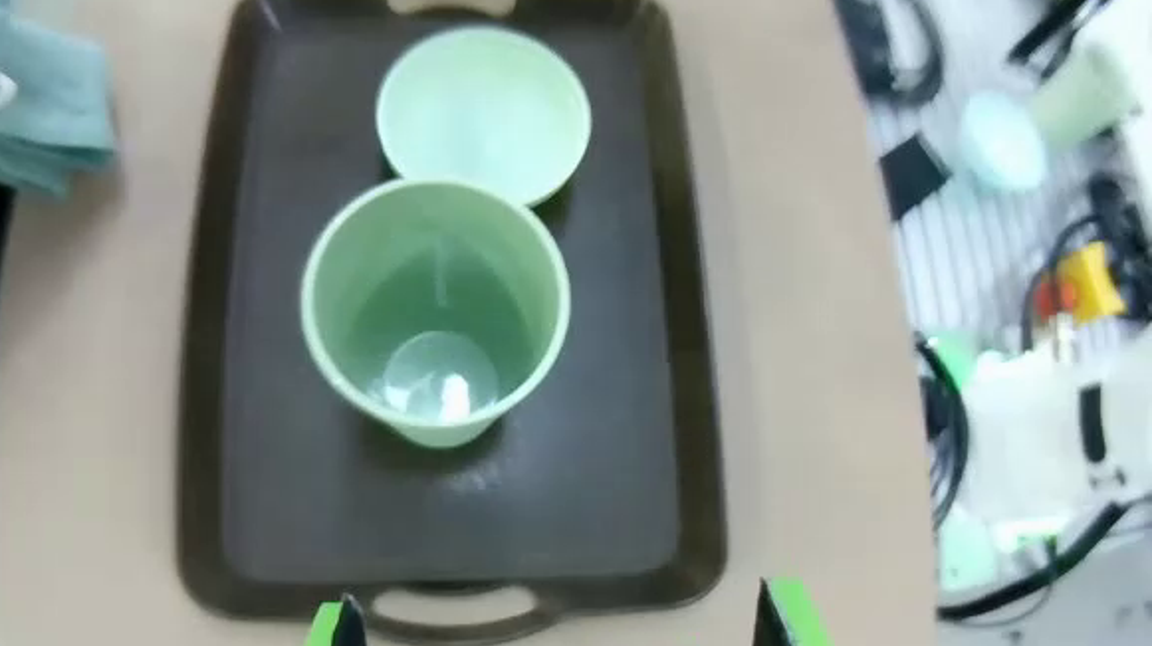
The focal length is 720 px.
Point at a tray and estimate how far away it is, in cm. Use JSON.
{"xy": [585, 502], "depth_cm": 38.4}
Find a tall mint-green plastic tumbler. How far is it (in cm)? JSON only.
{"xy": [435, 284], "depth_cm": 32.3}
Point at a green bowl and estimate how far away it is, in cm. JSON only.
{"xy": [484, 109], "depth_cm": 38.2}
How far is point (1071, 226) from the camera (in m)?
0.61
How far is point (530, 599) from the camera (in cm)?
36.6
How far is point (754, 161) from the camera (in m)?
0.45
